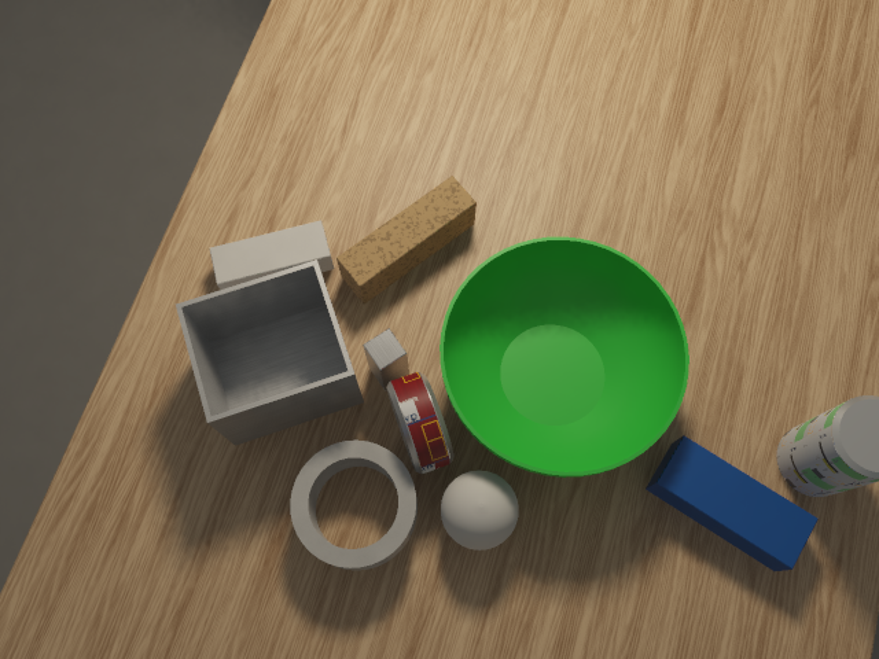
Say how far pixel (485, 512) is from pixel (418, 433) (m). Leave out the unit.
0.085

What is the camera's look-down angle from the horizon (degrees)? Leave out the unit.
72

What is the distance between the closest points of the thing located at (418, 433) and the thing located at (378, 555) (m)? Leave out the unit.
0.006

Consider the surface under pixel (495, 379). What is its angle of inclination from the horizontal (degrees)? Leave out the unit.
31

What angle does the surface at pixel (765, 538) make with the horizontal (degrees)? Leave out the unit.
0

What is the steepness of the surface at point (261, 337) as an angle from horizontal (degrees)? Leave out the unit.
0

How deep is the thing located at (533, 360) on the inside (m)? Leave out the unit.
0.076

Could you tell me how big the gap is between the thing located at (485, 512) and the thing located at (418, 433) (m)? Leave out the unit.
0.013

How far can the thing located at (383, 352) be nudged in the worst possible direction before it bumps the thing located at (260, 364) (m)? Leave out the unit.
0.014

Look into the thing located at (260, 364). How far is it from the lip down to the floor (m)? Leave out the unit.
0.097

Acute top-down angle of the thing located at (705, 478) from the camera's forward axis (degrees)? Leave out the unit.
57

